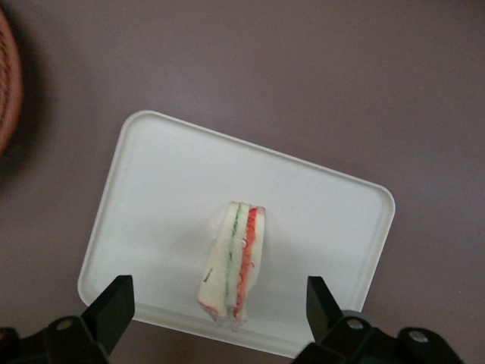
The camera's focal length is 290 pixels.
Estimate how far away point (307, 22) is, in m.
0.39
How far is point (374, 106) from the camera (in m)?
0.40
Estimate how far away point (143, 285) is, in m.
0.39
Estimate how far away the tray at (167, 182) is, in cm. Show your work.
Real span ≈ 38.2 cm
Edge pixels: (100, 202), (369, 285)
Apparent span = √((369 − 100)² + (285 − 202)²) = 282 px
Depth = focal length × real span / apparent span = 290 × 38.2 / 282 = 39.3 cm
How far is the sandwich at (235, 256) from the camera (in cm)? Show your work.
Real span ≈ 16.3 cm
Edge pixels: (216, 323), (250, 205)
Apparent span = √((250 − 216)² + (323 − 205)²) = 123 px
Depth = focal length × real span / apparent span = 290 × 16.3 / 123 = 38.4 cm
